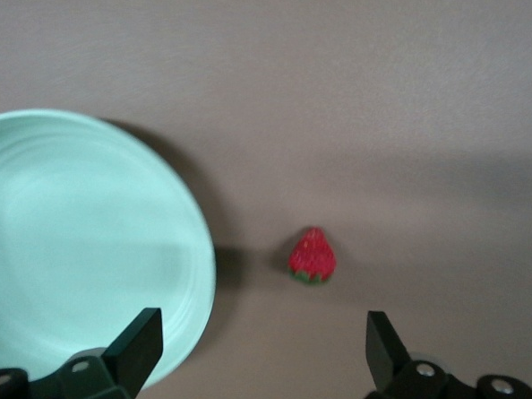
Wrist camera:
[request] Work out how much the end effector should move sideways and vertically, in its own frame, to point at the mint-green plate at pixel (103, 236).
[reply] Left by 11.7 cm and up by 3.0 cm.
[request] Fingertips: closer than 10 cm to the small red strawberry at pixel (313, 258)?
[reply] Yes.
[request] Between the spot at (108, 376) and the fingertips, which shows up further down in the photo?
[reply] The spot at (108, 376).
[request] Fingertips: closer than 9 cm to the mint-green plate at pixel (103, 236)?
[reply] No.
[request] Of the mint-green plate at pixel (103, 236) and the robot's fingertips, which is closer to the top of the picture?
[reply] The mint-green plate at pixel (103, 236).
